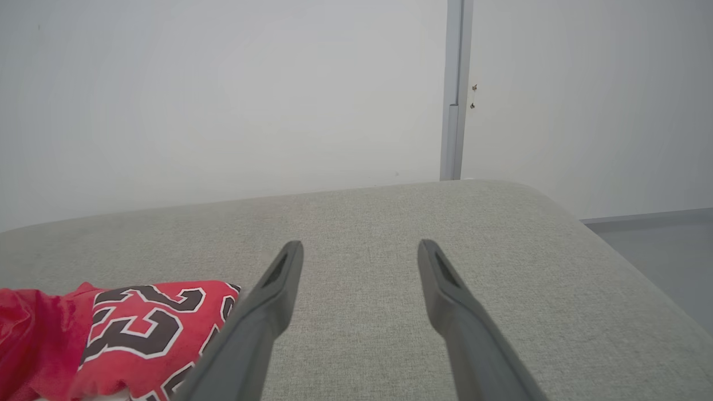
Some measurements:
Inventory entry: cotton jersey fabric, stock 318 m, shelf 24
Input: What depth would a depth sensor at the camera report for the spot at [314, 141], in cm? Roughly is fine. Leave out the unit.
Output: 64
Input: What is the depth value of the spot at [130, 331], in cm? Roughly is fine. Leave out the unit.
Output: 17
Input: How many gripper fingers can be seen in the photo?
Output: Two gripper fingers can be seen.
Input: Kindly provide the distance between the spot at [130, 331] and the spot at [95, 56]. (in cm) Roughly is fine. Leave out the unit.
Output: 65
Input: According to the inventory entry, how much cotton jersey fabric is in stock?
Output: There are 318 m of cotton jersey fabric in stock.
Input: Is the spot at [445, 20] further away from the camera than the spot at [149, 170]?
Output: No
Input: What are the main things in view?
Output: Gripper fingers, red printed fabric, grey surface, pale wall
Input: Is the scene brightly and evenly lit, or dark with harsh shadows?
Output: The scene is brightly and evenly lit, without harsh shadows.
